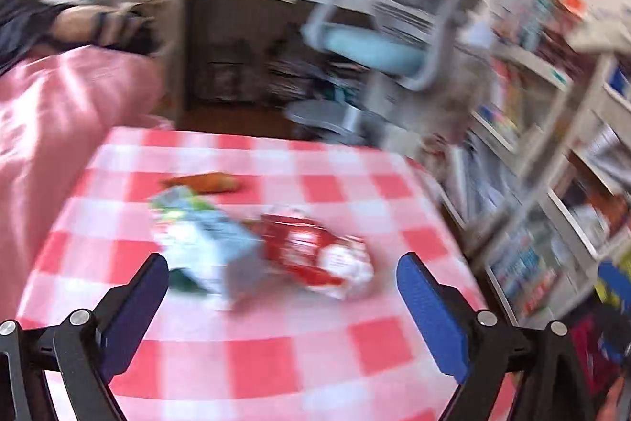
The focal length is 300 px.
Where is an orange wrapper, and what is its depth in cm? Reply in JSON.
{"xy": [207, 182], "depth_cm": 34.0}
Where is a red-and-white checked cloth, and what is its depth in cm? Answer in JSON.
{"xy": [283, 366], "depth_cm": 20.5}
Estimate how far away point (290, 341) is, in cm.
22.4
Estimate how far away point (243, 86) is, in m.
1.371
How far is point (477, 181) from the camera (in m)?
0.813
